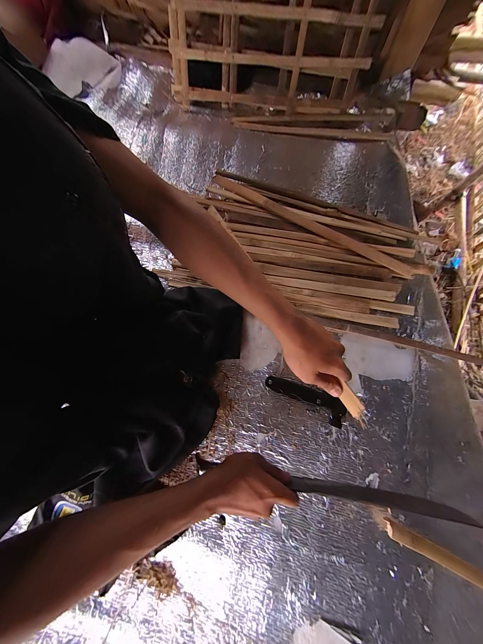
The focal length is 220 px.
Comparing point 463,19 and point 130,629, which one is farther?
point 463,19

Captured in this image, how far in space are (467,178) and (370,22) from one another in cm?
134.5

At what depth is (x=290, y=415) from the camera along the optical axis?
1.424 ft

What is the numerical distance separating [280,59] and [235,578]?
1.222 meters

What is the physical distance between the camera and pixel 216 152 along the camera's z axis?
61.2 cm

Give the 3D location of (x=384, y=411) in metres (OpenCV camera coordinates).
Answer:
(0.276, 0.174, 0.419)

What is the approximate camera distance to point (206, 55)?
0.603 metres

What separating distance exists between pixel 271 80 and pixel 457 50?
71.40 inches

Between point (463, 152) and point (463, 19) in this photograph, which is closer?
point (463, 19)

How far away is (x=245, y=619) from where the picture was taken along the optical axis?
362 mm

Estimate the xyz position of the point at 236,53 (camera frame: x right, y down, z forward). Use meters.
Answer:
(-0.014, -0.747, 0.603)

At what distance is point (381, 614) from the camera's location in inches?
13.65

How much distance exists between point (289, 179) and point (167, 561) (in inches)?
34.35

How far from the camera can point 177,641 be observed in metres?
0.360

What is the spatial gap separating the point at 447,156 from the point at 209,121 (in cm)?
234.7

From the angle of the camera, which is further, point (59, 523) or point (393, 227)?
point (393, 227)

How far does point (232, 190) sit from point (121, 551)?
27.15 inches

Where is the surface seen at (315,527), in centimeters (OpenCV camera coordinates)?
(12.8, 36.0, 37.8)

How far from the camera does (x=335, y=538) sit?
1.220 feet

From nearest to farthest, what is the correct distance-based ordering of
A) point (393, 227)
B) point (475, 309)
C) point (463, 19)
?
point (393, 227)
point (463, 19)
point (475, 309)

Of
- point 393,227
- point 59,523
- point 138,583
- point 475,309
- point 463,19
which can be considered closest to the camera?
point 59,523

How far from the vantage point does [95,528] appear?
248 mm

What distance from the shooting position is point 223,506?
0.980 feet
